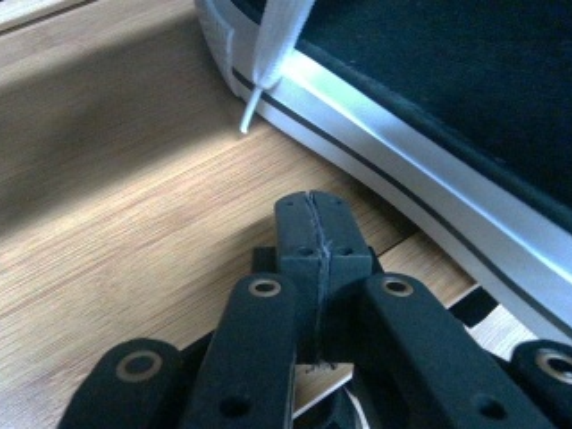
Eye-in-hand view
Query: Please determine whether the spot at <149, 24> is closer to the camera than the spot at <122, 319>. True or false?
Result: False.
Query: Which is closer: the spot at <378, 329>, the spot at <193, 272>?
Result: The spot at <378, 329>.
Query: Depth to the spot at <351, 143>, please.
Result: Approximately 11.8 centimetres.
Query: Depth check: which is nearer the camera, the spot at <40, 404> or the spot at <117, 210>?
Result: The spot at <40, 404>.
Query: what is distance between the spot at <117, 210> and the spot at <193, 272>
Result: Approximately 3.6 centimetres.
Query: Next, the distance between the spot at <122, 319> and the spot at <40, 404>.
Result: Approximately 2.7 centimetres.
